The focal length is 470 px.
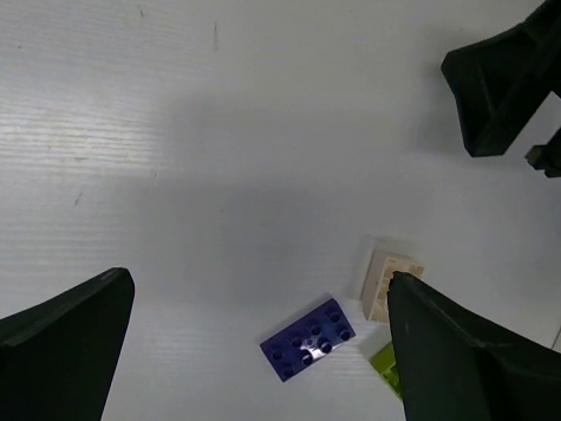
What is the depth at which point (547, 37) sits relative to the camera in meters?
0.20

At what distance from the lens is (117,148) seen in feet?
0.94

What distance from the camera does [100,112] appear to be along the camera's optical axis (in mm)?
282

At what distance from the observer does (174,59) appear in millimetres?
288

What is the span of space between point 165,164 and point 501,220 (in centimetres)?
25.4

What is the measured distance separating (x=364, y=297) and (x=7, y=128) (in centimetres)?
25.7

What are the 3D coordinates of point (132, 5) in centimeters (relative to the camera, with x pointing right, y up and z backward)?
(-8.8, 12.2, -27.8)

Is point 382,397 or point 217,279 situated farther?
point 382,397

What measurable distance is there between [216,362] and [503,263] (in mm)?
234

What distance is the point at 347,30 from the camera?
31.1 cm

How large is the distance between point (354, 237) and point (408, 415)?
0.22 metres

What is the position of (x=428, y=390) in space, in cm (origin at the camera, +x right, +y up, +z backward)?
(3.3, -4.0, -10.1)

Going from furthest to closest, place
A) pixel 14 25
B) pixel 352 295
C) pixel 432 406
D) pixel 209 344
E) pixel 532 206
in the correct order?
pixel 532 206, pixel 352 295, pixel 209 344, pixel 14 25, pixel 432 406

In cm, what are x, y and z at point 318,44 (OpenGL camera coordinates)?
(2.5, 10.8, -30.7)

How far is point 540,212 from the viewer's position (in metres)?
0.37

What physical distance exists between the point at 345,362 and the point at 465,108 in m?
0.20

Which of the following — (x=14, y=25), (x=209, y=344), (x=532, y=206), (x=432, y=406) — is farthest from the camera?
(x=532, y=206)

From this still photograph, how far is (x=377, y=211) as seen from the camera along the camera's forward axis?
0.33 meters

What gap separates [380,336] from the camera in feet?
1.15

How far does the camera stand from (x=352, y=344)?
344mm

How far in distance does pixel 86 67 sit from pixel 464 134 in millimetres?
221

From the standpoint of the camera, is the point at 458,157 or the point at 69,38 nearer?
the point at 69,38

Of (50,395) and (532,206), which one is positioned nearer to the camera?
(50,395)
